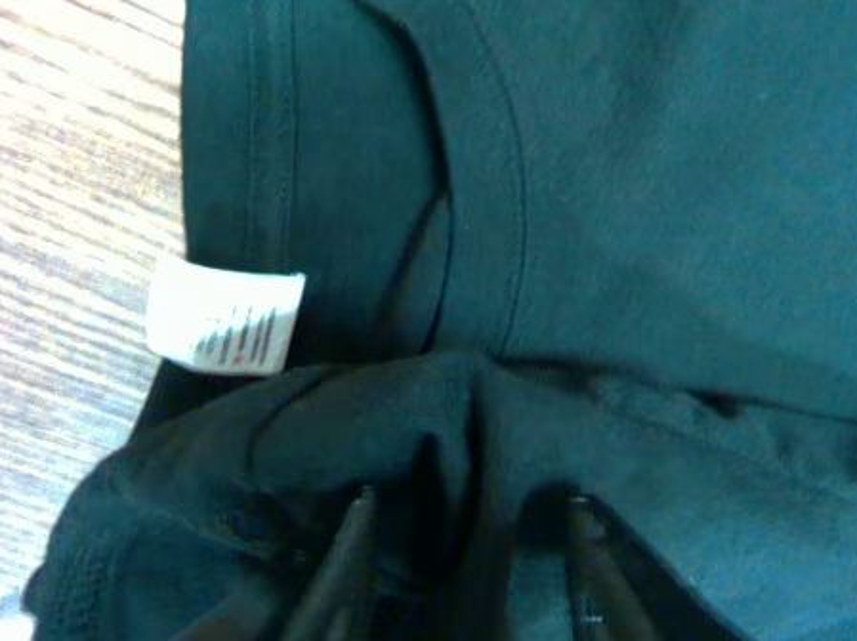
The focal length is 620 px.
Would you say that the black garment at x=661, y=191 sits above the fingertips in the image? Yes.
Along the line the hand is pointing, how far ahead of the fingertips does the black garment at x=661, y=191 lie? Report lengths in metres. Roughly 0.084 metres.
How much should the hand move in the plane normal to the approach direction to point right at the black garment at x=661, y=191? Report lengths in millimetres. Go 48 millimetres to the right and 27 millimetres up.
